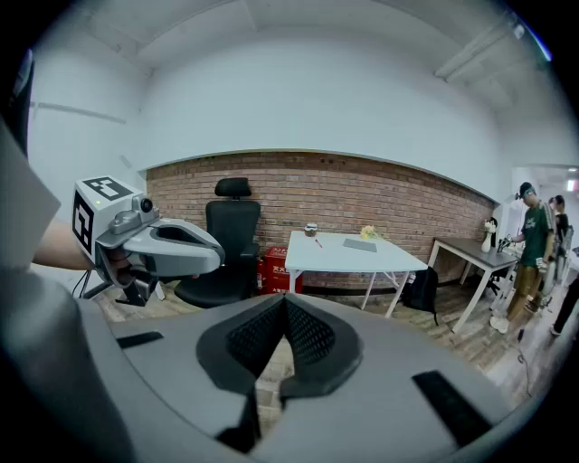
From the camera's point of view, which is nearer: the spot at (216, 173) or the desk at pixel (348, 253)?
The desk at pixel (348, 253).
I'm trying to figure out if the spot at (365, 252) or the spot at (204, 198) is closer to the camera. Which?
The spot at (365, 252).
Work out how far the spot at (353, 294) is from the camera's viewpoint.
Roughly 1.40 meters.
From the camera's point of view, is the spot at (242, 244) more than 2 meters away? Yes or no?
No.
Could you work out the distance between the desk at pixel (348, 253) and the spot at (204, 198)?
Roughly 1.46 meters.
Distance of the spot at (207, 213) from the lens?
Roughly 1.16 meters.
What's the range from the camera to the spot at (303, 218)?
Roughly 1.27 meters.
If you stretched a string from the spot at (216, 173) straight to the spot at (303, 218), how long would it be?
Roughly 0.99 meters.
